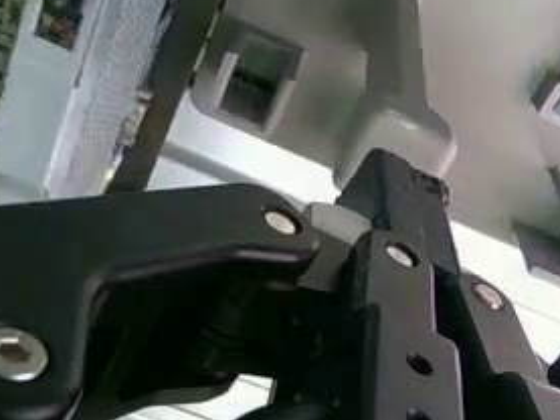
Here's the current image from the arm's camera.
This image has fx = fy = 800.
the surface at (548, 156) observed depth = 14.5 inches
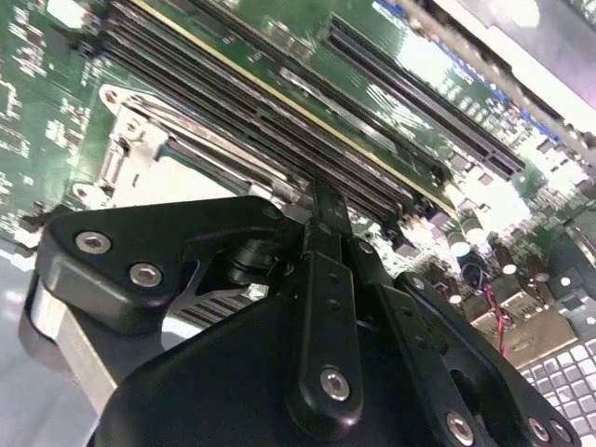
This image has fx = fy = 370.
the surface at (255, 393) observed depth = 2.4 inches
